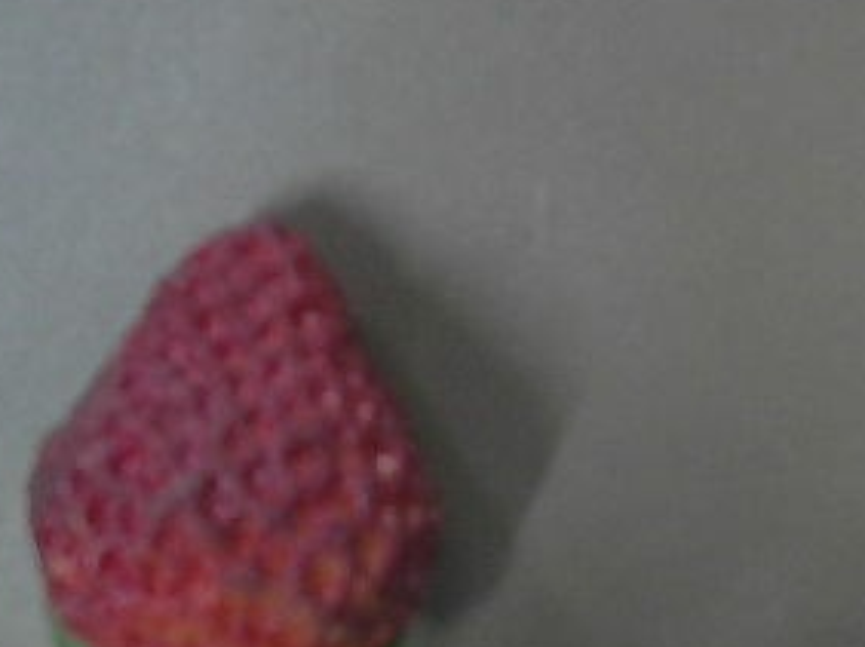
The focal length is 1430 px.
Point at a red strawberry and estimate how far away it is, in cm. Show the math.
Pixel: (228, 495)
Edges: (48, 587), (399, 412)
Size in pixels = √((399 - 48)² + (587 - 412)²) = 392 px
True size ≈ 2.9 cm
Distance = focal length × true size / size in pixels = 1430 × 2.9 / 392 = 10.6 cm
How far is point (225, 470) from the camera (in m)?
0.100
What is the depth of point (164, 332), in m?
0.106
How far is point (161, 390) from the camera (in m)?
0.102
